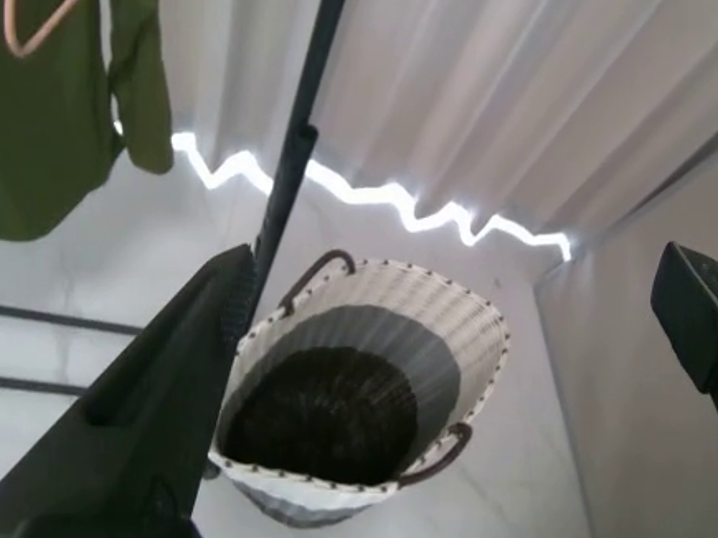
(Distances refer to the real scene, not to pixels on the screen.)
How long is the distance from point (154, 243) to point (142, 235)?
0.032 m

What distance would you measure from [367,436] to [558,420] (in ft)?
1.860

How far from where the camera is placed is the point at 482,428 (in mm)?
1312

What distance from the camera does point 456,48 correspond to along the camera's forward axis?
45.93 inches

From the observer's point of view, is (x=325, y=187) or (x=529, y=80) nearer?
(x=529, y=80)

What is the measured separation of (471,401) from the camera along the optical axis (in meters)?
0.892

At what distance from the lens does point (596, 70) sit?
3.799ft

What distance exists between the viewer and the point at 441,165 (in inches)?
56.69

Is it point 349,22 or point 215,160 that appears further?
point 215,160

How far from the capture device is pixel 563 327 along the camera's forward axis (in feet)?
4.901

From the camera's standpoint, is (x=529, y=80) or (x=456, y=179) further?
(x=456, y=179)

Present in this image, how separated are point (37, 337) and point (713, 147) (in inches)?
62.60

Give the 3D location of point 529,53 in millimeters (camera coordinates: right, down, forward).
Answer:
(374, -473, 1143)

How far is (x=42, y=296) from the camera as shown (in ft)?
3.751

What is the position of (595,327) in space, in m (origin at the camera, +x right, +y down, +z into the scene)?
(0.645, 0.160, 1.397)

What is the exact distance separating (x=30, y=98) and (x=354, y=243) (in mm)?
915

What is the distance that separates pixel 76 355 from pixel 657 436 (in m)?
1.257

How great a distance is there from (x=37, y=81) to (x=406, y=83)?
2.670 ft

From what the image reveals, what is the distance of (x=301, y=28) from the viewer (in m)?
1.138

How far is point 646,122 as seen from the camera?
126.7 centimetres

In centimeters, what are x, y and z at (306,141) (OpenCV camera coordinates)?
(-5.6, -14.0, 59.5)
